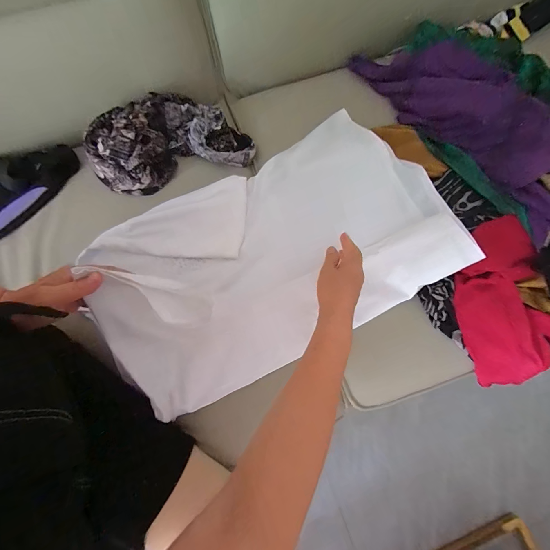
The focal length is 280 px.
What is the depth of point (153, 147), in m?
0.488
